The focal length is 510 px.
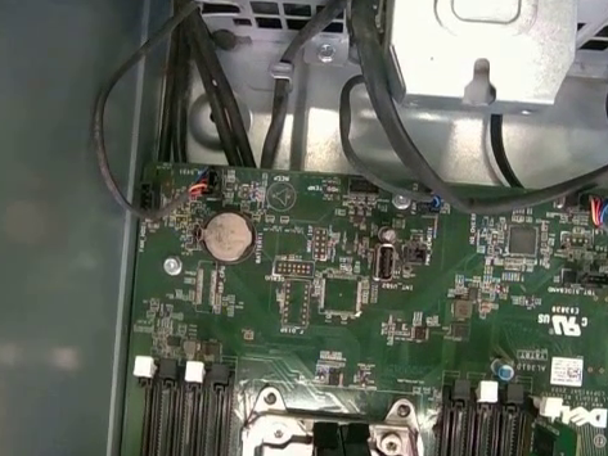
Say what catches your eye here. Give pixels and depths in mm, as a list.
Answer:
- coin battery (228, 236): 211 mm

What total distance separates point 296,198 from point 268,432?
9.8cm

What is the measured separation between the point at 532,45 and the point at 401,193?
0.255 feet

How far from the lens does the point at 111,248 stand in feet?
0.663

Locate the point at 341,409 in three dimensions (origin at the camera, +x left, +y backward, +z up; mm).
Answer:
(-16, -210, -76)

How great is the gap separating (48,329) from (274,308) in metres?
0.088

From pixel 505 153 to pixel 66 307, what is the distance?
0.615ft

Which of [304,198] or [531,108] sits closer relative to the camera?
[531,108]

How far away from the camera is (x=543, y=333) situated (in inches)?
8.20

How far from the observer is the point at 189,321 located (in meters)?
0.216

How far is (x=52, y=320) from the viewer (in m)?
0.162

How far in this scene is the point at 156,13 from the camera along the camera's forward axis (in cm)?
22.2

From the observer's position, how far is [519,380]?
8.17 inches

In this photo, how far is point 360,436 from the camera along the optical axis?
142 millimetres

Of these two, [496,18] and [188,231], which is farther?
[188,231]

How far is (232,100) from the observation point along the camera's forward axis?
23.0cm

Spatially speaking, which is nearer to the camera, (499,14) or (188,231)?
(499,14)

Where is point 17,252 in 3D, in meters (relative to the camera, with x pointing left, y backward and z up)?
(0.080, -0.142, -0.007)
